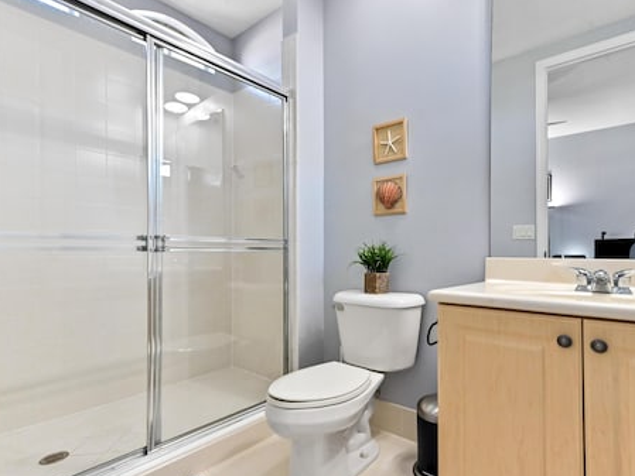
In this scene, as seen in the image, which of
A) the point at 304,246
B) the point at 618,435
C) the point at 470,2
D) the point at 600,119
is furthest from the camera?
the point at 304,246

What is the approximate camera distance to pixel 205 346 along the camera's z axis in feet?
8.01

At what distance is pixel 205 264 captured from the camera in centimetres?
234

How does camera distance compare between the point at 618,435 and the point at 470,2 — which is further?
the point at 470,2

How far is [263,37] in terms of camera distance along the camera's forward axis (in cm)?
271

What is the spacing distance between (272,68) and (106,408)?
236 centimetres

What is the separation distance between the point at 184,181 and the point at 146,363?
1.09 meters

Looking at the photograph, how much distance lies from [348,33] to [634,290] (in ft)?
6.16

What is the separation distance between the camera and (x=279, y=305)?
7.14ft

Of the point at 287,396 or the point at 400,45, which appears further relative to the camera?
the point at 400,45

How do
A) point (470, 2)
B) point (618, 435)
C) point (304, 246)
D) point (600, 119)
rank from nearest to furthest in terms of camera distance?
point (618, 435) < point (600, 119) < point (470, 2) < point (304, 246)

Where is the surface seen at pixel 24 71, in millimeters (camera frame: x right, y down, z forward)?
(-1402, -802, 1914)

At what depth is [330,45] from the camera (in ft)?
7.25

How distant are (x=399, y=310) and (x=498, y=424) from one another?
736 mm

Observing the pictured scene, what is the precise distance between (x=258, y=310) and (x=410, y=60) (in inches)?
65.6

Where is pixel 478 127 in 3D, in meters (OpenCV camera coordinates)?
(0.72, -0.49, 1.58)

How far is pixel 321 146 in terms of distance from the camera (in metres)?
2.22

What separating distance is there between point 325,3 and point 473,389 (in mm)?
2260

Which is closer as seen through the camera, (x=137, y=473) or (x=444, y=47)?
(x=137, y=473)

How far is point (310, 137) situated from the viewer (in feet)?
7.12

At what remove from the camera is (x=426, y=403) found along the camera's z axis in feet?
4.77

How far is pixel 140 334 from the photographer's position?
78.1 inches

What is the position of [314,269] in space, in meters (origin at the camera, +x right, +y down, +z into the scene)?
(-0.01, 0.19, 2.15)
